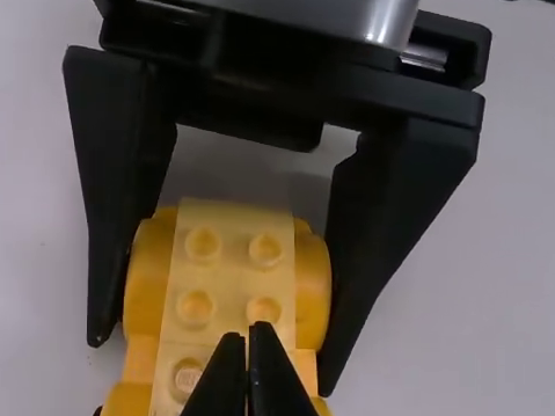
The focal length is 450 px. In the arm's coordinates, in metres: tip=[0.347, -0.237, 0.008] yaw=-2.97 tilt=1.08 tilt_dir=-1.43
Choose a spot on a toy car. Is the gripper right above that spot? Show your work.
Toy car: at (189, 326)
Going straight down, the gripper lands at: (238, 397)
Error right in the picture ≈ -0.013 m
Error up in the picture ≈ 0.008 m
Picture right, in the arm's axes = (cos(yaw), sin(yaw)) = (cos(-2.97), sin(-2.97)) = (-0.985, -0.171)
Picture up, in the arm's axes = (-sin(yaw), cos(yaw)) = (0.171, -0.985)
Move = error right * picture right + error up * picture up = -0.013 * (-0.985, -0.171) + 0.008 * (0.171, -0.985) = (0.014, -0.006) m
Goal = tip + move = (0.347, -0.237) + (0.014, -0.006) = (0.361, -0.243) m
Distance to move = sqrt(0.014^2 + (-0.006)^2) = 0.015 m
Lined up (within 0.02 m)? 0.015 < 0.02, so yes
